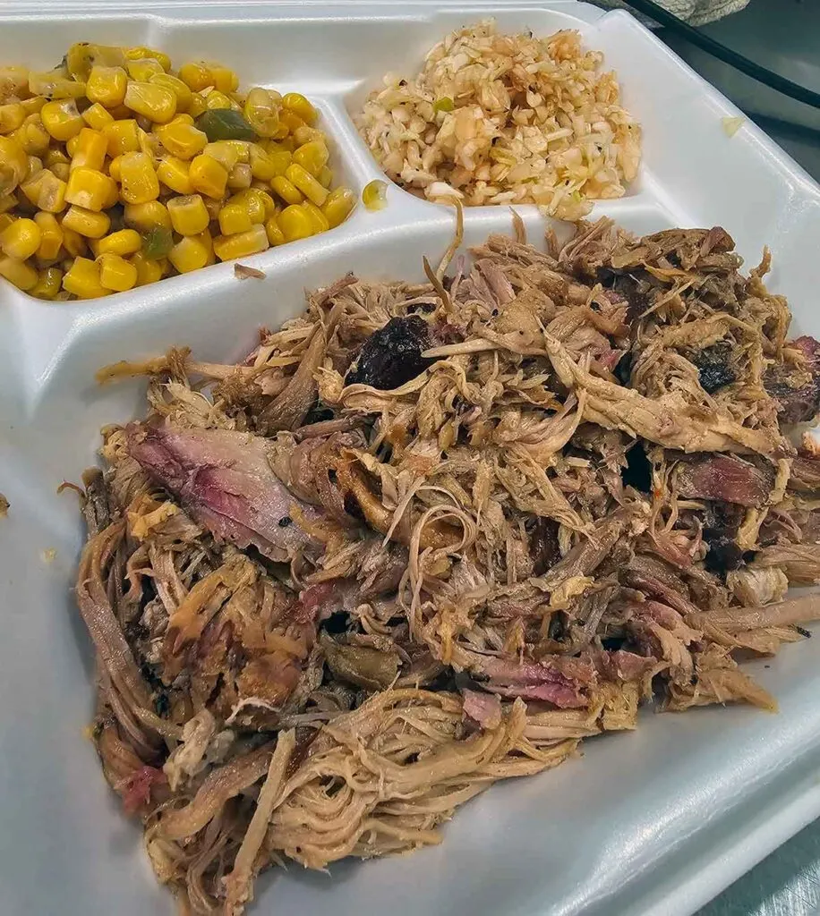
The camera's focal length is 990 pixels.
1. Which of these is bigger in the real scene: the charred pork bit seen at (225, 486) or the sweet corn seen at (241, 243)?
The charred pork bit
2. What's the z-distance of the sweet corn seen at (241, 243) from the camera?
0.226 meters
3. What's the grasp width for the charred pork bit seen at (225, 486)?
0.020 meters
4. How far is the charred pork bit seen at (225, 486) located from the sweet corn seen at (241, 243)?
0.065 meters
